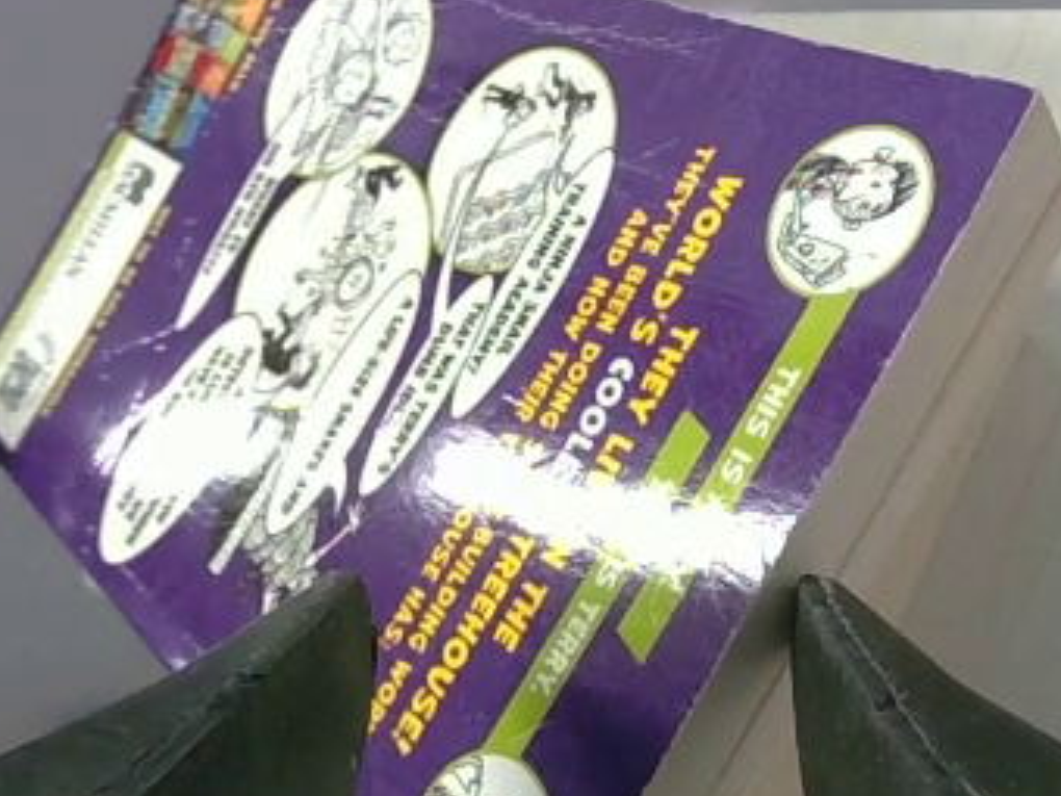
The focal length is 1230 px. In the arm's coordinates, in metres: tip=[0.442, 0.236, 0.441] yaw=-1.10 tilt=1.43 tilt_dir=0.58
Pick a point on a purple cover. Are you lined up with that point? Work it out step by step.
Purple cover: at (482, 282)
Where the gripper would land if it went straight down: (607, 623)
Gap right in the image ~ -0.018 m
Gap up in the image ~ 0.056 m
Image right, in the arm's axes = (cos(yaw), sin(yaw)) = (cos(-1.10), sin(-1.10)) = (0.454, -0.891)
Image up, in the arm's axes = (-sin(yaw), cos(yaw)) = (0.891, 0.454)
Move = gap right * image right + gap up * image up = -0.018 * (0.454, -0.891) + 0.056 * (0.891, 0.454) = (0.042, 0.041) m
Target = tip + move = (0.442, 0.236) + (0.042, 0.041) = (0.484, 0.277) m
Distance to move = sqrt(0.042**2 + 0.041**2) = 0.059 m
Lined up (within 0.02 m)? 0.059 >= 0.02, so no
